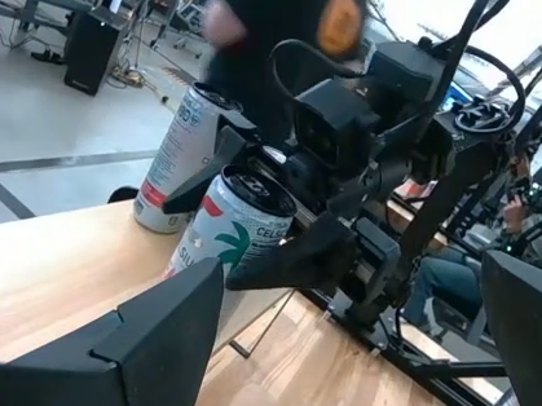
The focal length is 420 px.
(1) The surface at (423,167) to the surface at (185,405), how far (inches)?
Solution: 13 inches
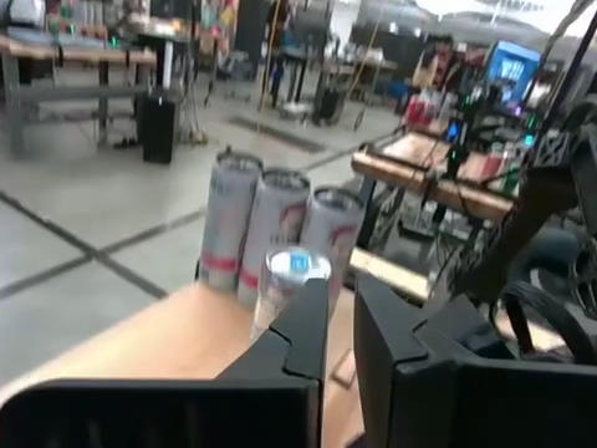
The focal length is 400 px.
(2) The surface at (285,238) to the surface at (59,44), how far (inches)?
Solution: 130 inches
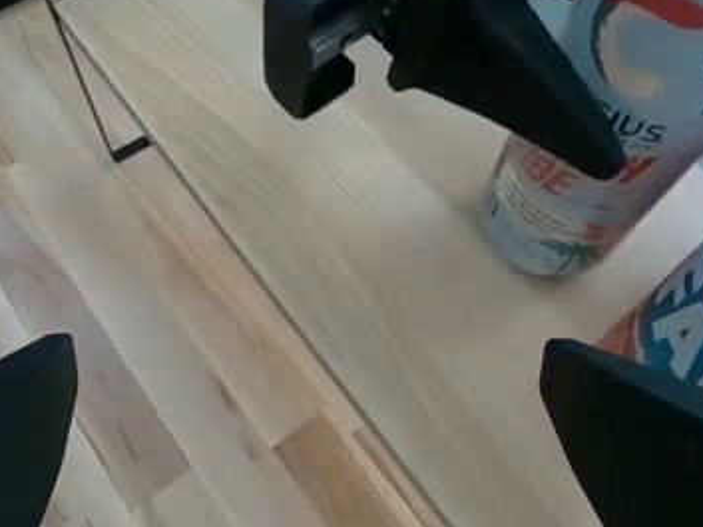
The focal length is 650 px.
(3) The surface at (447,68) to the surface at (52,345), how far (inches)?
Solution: 6 inches
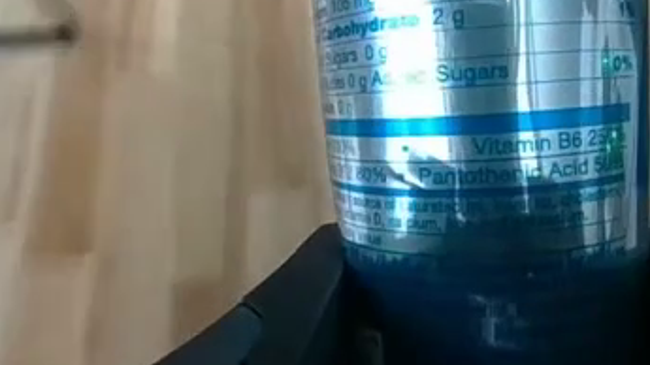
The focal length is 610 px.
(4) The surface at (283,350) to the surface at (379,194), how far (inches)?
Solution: 1 inch
